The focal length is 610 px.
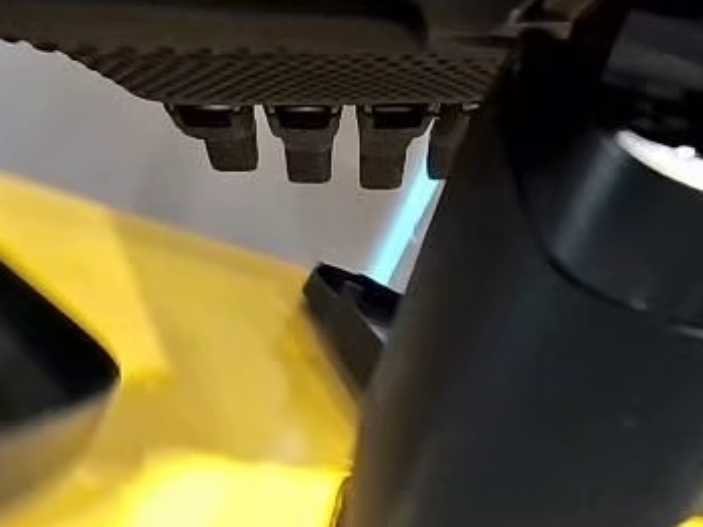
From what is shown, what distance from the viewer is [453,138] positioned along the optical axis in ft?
0.412

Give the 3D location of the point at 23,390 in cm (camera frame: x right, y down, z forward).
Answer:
(-9.2, 3.5, 17.2)

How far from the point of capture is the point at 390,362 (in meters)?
0.074

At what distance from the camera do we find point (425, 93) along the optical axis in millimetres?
83

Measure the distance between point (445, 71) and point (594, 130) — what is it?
0.033m

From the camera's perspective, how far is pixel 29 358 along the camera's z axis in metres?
0.180

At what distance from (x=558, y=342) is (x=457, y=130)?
0.254ft

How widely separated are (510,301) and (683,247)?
0.047 feet

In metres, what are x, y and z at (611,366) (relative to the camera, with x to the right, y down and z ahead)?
(0.022, 0.009, 0.051)

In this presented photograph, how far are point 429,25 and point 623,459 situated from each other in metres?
0.042

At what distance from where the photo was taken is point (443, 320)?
6.1cm

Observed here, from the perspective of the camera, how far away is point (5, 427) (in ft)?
0.577

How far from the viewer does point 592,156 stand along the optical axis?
4.6cm

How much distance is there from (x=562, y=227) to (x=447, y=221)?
1.6 cm

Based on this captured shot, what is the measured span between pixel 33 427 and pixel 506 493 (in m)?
0.171

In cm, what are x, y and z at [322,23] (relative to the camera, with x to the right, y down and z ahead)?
(-0.3, -2.2, 5.4)

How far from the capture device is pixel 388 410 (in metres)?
0.073

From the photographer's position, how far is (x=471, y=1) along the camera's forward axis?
0.049 metres
